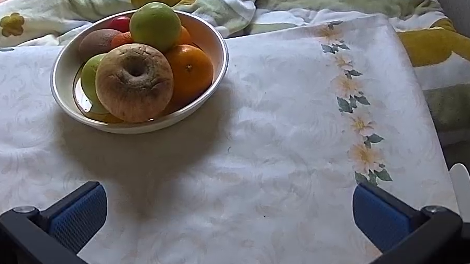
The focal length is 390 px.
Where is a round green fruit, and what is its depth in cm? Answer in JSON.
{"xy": [156, 25], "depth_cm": 37.5}
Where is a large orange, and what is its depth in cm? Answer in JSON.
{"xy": [190, 65], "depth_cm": 38.0}
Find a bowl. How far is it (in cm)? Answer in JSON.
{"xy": [65, 84], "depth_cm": 41.2}
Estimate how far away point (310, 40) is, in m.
0.496
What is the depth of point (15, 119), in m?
0.401
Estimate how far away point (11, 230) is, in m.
0.077
